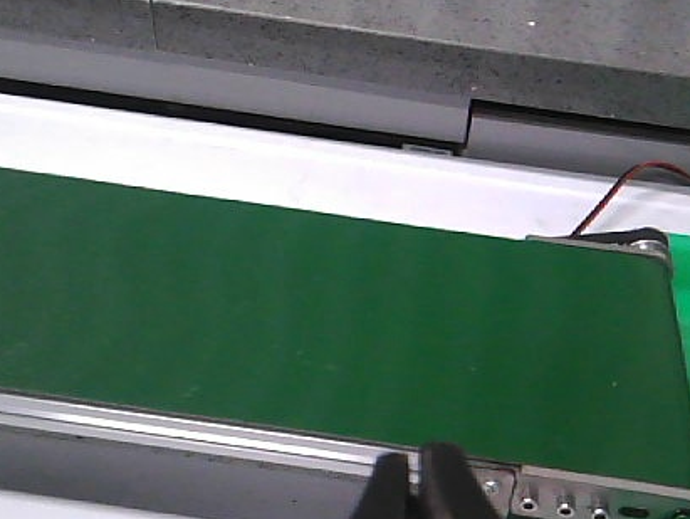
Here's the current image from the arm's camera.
How far does the camera sit from the point at [54, 261] in centimeters? Roughly is fine. Answer in a sentence.
The photo places the point at [54, 261] at a depth of 41 cm.
How far are the point at [178, 177] and the point at [267, 454] from each other in centimeters? Roughly is fine. Answer in a sentence.
Taking depth into account, the point at [178, 177] and the point at [267, 454] are 28 cm apart.
Distance of the point at [267, 454] from the lens in centimeters? Roughly is fine. Answer in a sentence.
In this image, the depth of the point at [267, 454] is roughly 35 cm.
What is the depth value of the point at [205, 482] in centimeters? Roughly is fine. Answer in a sentence.
The point at [205, 482] appears at a camera distance of 38 cm.
Work out which of the point at [333, 141] and the point at [244, 417] is closer to the camera. Answer in a sentence.
Of the point at [333, 141] and the point at [244, 417], the camera is closer to the point at [244, 417].
From this vantage point, how far off is the point at [618, 380] in centimeters? Roughly is fine. Answer in a sentence.
Measured from the camera, the point at [618, 380] is 36 cm away.
Is it more than 40 cm from the camera to the point at [178, 177]? Answer yes or no.
yes
